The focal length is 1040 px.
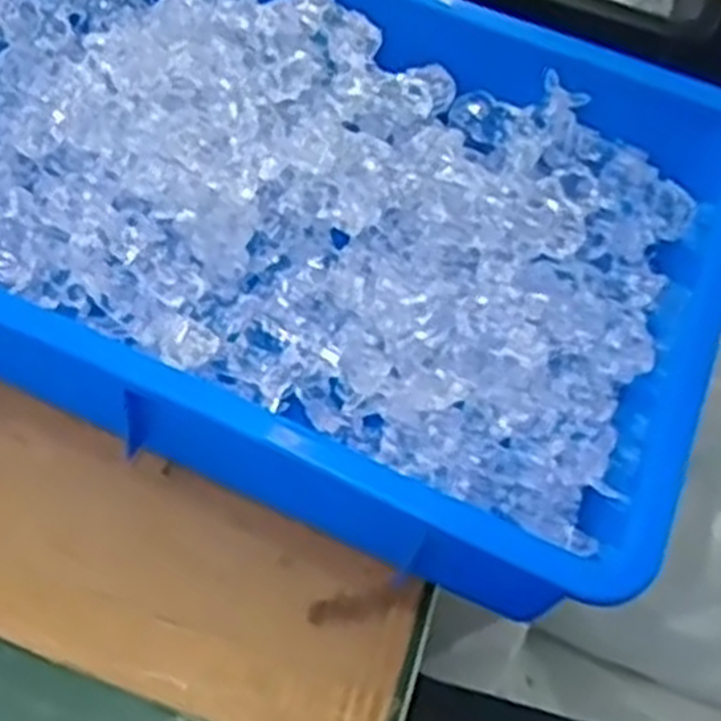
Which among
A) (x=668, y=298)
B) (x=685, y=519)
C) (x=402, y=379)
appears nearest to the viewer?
(x=402, y=379)

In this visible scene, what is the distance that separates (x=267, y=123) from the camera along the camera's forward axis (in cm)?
49.3

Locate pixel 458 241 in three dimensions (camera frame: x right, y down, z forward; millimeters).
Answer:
(46, -57, 499)

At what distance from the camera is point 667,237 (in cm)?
52.6

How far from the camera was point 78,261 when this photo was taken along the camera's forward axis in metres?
0.472

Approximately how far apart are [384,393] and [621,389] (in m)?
0.106

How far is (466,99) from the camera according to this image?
543mm

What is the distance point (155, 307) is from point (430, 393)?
129 mm

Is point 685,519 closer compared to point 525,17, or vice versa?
point 525,17

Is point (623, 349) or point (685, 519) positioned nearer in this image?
point (623, 349)

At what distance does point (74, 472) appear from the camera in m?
0.463

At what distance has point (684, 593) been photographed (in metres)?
1.060

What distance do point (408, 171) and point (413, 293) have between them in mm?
75

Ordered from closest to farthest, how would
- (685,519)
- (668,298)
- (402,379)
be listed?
(402,379), (668,298), (685,519)

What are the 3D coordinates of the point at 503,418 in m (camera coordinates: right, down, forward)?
(0.059, 0.024, 0.450)

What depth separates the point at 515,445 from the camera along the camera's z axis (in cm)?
43.8

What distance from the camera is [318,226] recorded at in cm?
48.5

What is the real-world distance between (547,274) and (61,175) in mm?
232

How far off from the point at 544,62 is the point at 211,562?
29.5 cm

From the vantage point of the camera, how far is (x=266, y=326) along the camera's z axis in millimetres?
474

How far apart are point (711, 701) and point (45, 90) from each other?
982mm

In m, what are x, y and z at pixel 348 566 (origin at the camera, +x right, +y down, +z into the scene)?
(-0.006, 0.091, 0.463)
